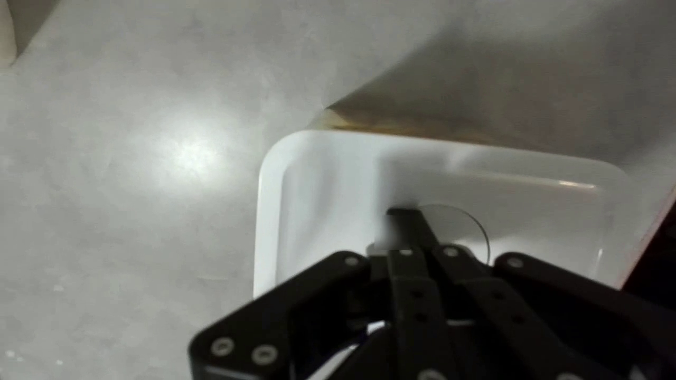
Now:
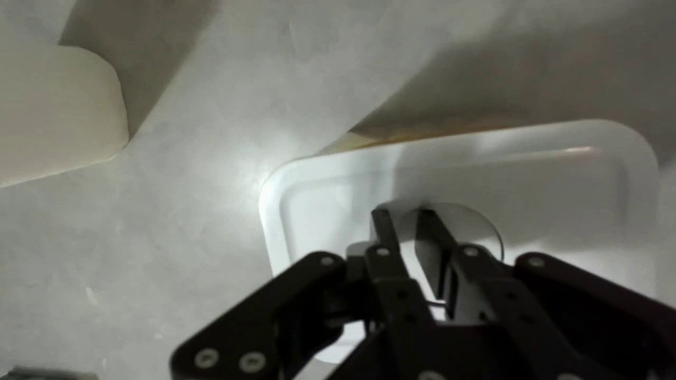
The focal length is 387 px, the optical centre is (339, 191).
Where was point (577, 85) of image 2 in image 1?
[504, 25]
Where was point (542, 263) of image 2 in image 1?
on the gripper
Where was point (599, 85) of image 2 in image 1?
[523, 26]
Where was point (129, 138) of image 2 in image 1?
[17, 53]
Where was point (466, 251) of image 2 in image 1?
on the gripper
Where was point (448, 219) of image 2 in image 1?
moved
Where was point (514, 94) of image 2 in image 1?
[444, 30]
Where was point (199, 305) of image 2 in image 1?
[107, 252]
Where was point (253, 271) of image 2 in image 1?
[170, 214]
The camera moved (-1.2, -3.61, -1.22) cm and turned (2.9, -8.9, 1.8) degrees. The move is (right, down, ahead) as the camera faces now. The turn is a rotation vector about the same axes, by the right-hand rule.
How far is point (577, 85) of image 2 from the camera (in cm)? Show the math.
Match in image 1: (504, 25)
Lens distortion: small
Without the rotation = (504, 25) rotated by (-2.9, 8.9, -1.8) degrees = (571, 29)
Parallax in y = 29 - 85 = -56 px
Pixels from centre = 29 - 191 = -162 px
Depth = (focal length * move down - pixels from centre * move ahead) / parallax = (387 * (-3.61) - (-162) * (-1.22)) / (-56) = (-1397.07 - 197.64) / (-56) = -1594.71 / (-56) = 28.5 cm
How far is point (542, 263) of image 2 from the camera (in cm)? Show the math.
Match in image 1: it moves with the camera, so can't triangulate
Depth: about 11.9 cm
